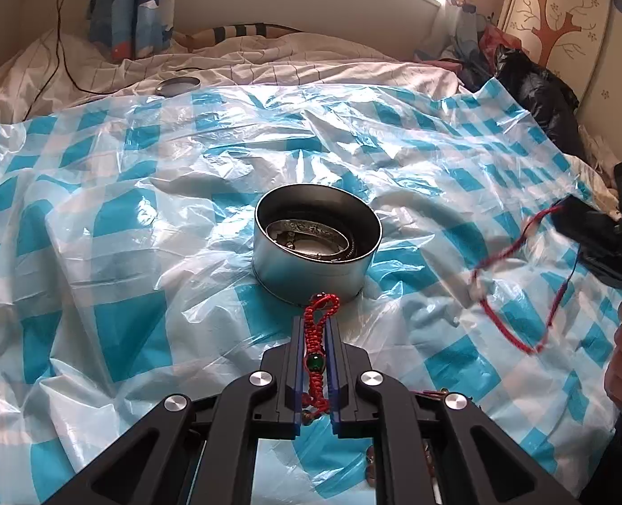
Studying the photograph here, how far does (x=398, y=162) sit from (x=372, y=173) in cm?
6.3

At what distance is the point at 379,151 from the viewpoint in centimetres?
37.9

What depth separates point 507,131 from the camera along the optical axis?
2.050 feet

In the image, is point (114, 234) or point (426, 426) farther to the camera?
point (114, 234)

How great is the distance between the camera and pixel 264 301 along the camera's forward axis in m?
0.193

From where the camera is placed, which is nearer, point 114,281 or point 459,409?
point 459,409

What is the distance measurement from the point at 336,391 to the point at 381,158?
14.07 inches

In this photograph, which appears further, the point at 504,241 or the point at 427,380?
the point at 504,241

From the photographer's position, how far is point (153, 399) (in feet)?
0.441

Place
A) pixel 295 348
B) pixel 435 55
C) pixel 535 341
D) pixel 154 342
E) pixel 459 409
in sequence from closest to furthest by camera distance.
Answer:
pixel 459 409, pixel 295 348, pixel 154 342, pixel 535 341, pixel 435 55

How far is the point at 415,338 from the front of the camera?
0.195 meters

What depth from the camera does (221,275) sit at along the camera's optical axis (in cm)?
19.9

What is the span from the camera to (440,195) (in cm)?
31.9

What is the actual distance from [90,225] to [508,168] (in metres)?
0.716

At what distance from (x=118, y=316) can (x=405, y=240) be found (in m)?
0.253

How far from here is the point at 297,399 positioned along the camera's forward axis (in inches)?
2.91

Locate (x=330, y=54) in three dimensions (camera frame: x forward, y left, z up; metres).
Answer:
(0.739, -0.064, 0.653)

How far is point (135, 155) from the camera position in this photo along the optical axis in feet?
0.995

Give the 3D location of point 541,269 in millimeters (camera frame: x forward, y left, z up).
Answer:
(278, -314, -22)

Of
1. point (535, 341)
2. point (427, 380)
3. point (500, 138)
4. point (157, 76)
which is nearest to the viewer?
point (427, 380)

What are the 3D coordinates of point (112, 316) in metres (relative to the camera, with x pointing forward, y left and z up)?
(0.147, 0.134, -0.043)

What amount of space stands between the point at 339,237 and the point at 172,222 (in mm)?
145

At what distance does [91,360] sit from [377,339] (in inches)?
8.01
